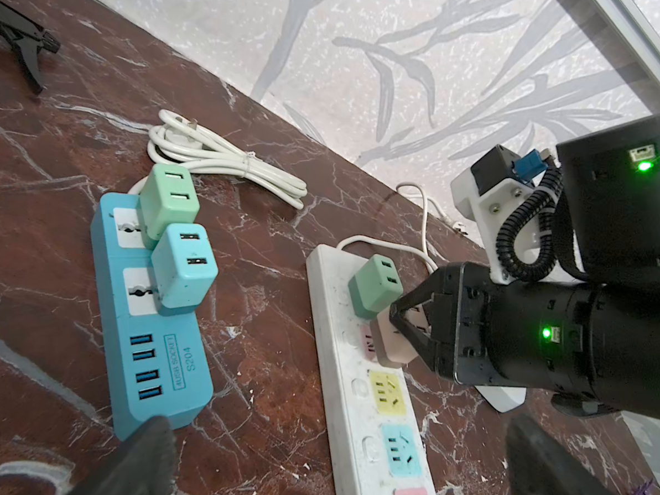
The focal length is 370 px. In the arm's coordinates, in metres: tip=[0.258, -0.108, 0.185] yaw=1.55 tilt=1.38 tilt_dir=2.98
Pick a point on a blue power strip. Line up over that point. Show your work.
Blue power strip: at (155, 350)
Where the gripper would land: below the image
Offset right in the image ≈ -0.028 m
Offset up in the image ≈ 0.092 m
Image right, in the arm's axes = (cos(yaw), sin(yaw)) = (cos(1.55), sin(1.55)) = (0.021, 1.000)
Image up, in the arm's axes = (-sin(yaw), cos(yaw)) = (-1.000, 0.021)
Move = offset right × image right + offset up × image up = -0.028 × (0.021, 1.000) + 0.092 × (-1.000, 0.021) = (-0.093, -0.026) m
Goal = tip + move = (0.258, -0.108) + (-0.093, -0.026) = (0.165, -0.134) m
Length of the move = √((-0.093)² + (-0.026)²) = 0.097 m
Lined up already (within 0.02 m)? 0.097 ≥ 0.02, so no
